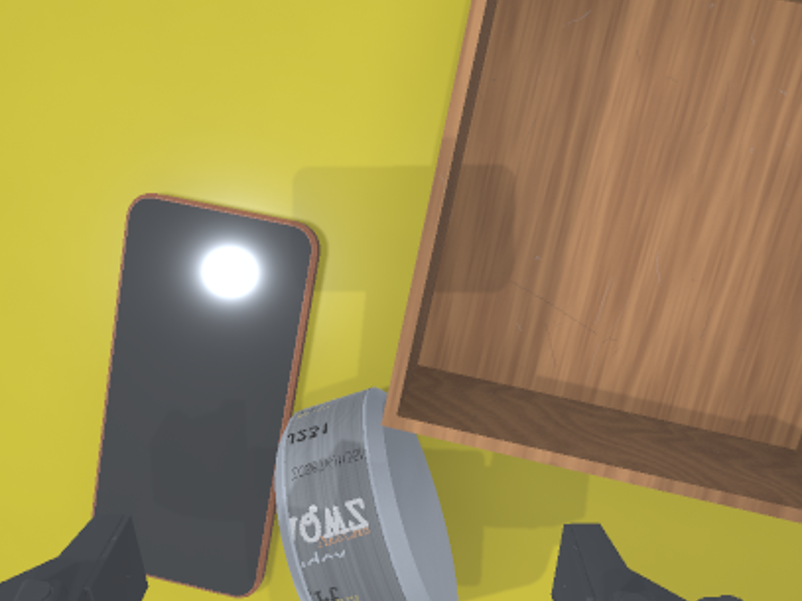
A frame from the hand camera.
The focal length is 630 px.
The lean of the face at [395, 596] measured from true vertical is 80°.
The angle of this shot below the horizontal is 83°.
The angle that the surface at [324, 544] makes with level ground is 17°.
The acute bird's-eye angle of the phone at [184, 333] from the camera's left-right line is 79°.
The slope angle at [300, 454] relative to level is 55°.
